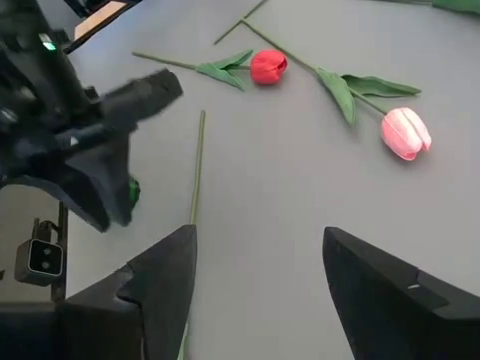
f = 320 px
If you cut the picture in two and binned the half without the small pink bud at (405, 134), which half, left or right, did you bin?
left
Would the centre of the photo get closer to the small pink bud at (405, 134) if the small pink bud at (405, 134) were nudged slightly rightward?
no
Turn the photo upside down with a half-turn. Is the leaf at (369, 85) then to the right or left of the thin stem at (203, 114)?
left
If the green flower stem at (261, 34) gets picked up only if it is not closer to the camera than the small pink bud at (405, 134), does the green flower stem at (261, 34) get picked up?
yes
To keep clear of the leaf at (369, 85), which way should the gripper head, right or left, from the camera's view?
left
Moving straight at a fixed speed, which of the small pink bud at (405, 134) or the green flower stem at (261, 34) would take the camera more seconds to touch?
the green flower stem
